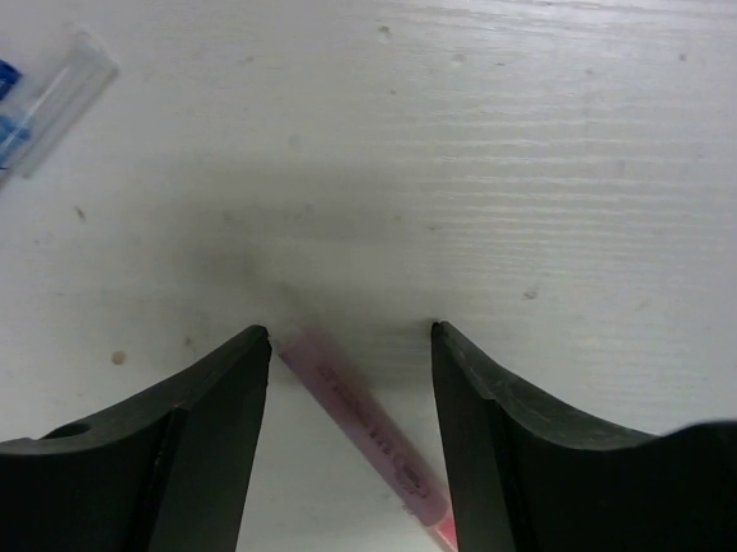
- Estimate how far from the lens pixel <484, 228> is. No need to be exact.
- 14 centimetres
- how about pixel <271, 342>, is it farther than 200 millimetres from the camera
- No
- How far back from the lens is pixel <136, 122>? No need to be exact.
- 14 centimetres
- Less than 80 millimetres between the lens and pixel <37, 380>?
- No
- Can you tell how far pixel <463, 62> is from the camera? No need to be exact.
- 13 centimetres
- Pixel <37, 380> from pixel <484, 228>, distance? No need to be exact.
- 15 centimetres
